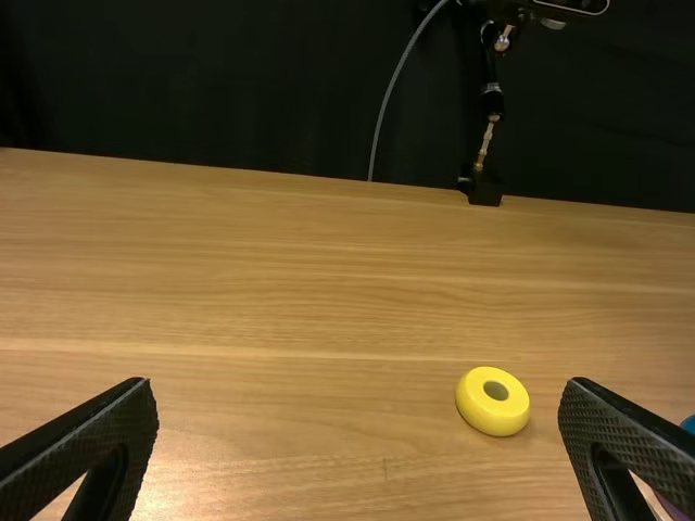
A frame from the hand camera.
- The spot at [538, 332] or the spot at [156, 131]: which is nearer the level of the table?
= spot at [538, 332]
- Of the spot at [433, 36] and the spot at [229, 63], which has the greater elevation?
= spot at [433, 36]
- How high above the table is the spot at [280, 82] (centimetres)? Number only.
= 10.9
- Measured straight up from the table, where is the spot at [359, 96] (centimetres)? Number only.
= 10.4
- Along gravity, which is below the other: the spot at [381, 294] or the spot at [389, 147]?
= spot at [381, 294]
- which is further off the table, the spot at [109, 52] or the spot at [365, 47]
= spot at [365, 47]
